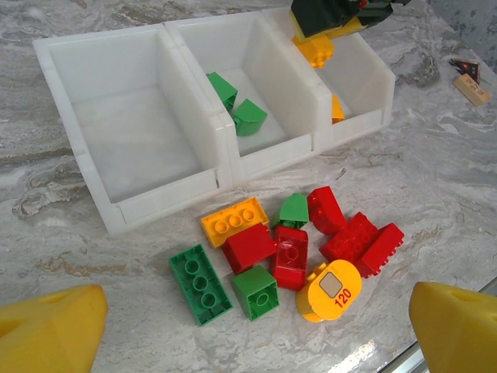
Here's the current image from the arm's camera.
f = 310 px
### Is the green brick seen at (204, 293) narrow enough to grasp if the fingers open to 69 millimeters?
yes

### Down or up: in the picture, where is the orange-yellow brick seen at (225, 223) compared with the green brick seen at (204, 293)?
up

